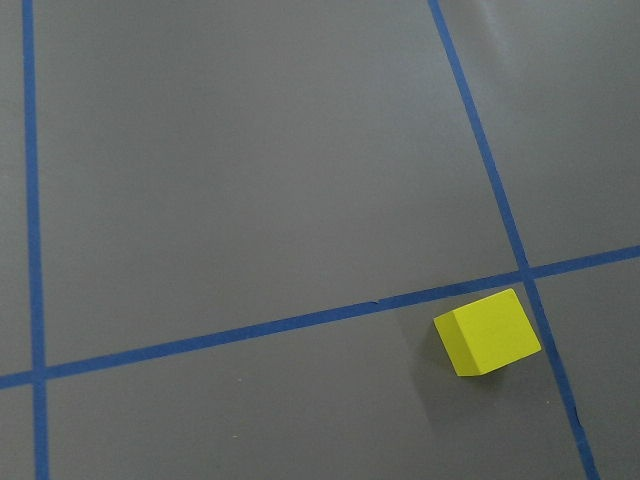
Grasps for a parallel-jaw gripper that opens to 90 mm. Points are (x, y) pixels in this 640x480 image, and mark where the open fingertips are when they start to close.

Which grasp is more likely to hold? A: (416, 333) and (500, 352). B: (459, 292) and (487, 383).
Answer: B

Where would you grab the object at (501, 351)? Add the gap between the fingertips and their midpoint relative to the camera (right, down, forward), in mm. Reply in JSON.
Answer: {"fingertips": [[461, 290], [501, 378]], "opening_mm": 73, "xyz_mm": [127, 72, 367]}

